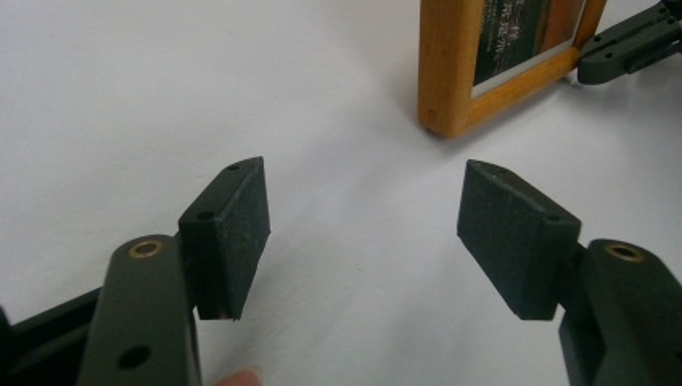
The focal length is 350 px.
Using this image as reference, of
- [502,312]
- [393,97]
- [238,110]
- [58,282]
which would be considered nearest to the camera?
[58,282]

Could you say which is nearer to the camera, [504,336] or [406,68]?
[504,336]

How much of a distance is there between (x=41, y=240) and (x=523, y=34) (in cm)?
20.0

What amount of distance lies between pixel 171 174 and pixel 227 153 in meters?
0.02

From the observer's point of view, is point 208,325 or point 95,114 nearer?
point 208,325

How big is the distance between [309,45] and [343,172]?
0.268 feet

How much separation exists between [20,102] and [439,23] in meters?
0.16

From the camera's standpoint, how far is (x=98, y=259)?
11.0cm

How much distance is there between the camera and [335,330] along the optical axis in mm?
112

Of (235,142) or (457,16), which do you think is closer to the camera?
(457,16)

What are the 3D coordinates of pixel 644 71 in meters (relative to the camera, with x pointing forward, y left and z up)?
(0.229, -0.202, 0.080)

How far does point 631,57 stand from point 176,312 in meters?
0.23

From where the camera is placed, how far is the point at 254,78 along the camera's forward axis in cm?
16.5

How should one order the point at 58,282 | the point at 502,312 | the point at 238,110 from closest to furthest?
the point at 58,282
the point at 502,312
the point at 238,110

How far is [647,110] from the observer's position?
206 millimetres

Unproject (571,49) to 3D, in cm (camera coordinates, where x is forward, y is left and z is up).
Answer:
(18.4, -12.4, 7.6)

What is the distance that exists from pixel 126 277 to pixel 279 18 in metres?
0.17

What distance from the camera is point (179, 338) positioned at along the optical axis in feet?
0.16

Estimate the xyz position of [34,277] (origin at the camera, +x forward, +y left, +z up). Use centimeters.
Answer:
(10.4, 9.2, -2.6)

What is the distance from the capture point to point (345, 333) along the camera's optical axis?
4.39 inches

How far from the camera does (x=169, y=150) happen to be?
0.446 feet

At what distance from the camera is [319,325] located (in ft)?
0.37

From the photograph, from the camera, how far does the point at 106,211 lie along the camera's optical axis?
0.12 metres
